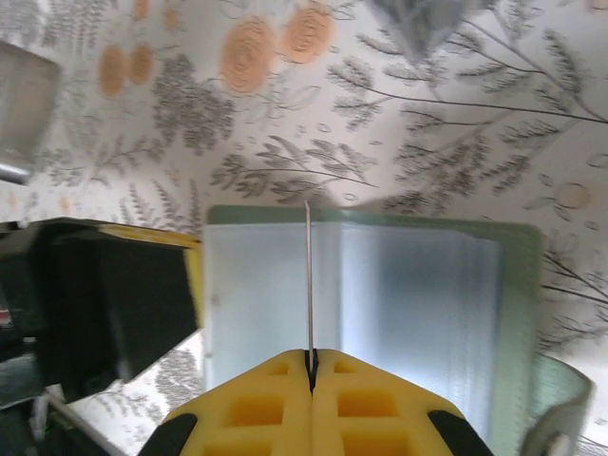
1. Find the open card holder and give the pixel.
(417,304)
